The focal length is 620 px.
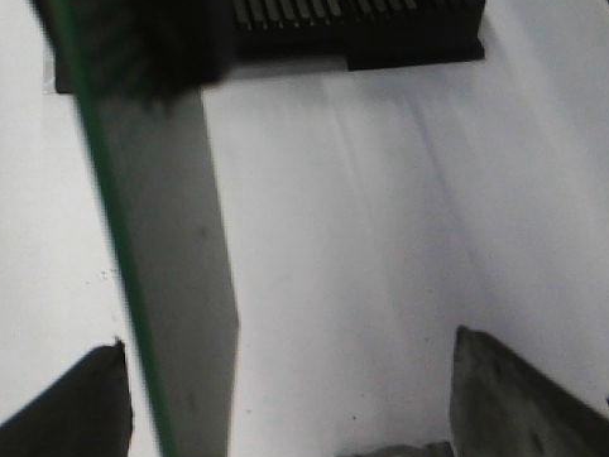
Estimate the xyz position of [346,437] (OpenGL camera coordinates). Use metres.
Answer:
(0.019, -0.094, -0.284)

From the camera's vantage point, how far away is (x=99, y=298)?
299mm

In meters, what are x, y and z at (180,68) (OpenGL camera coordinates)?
(-0.019, 0.024, -0.093)

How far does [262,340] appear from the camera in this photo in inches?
11.83

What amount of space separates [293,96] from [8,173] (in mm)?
166

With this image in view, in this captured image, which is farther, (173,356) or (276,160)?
(276,160)

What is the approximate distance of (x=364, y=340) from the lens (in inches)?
12.10

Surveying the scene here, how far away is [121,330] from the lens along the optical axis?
0.963ft

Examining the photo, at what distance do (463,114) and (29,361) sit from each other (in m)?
0.278

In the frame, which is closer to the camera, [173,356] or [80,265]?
[173,356]

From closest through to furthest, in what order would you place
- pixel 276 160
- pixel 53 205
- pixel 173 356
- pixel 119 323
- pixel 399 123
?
1. pixel 173 356
2. pixel 119 323
3. pixel 53 205
4. pixel 276 160
5. pixel 399 123

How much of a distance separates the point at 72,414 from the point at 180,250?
31 mm

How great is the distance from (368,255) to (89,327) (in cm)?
14.4

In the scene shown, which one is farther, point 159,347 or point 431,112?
point 431,112

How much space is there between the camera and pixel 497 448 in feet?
0.322

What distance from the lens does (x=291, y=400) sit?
28.9cm

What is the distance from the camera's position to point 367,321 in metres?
0.312

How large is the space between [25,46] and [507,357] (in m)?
0.358

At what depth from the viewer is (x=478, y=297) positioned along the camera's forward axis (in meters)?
0.326

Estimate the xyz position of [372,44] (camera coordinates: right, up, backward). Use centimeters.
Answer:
(4.1, 11.2, -38.1)

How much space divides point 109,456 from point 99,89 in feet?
0.219

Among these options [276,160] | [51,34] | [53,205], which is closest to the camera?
[51,34]

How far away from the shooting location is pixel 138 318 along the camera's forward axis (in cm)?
7.8
